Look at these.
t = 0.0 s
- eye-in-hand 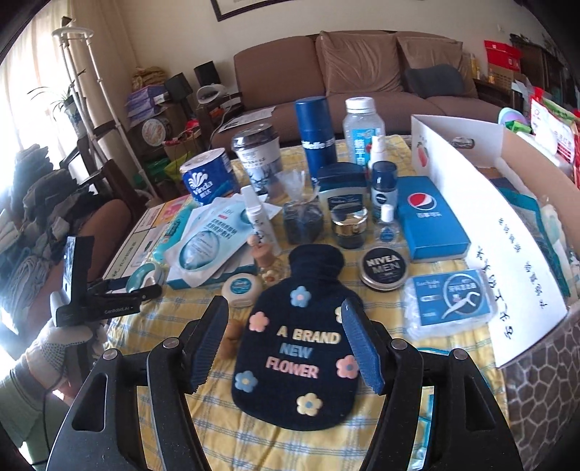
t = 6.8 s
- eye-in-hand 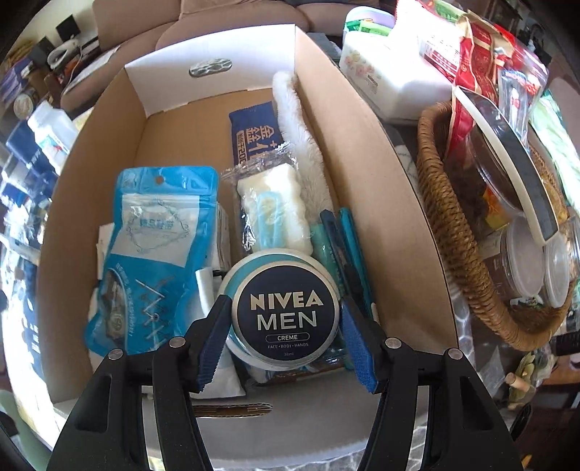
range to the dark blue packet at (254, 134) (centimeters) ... 22.3
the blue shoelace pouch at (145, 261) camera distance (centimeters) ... 13.9
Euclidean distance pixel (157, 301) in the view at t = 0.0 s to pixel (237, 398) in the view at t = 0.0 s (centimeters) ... 19.6
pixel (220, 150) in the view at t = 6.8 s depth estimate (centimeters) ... 23.9
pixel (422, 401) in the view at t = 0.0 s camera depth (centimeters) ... 12.6
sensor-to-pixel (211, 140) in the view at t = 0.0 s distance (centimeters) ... 108.0
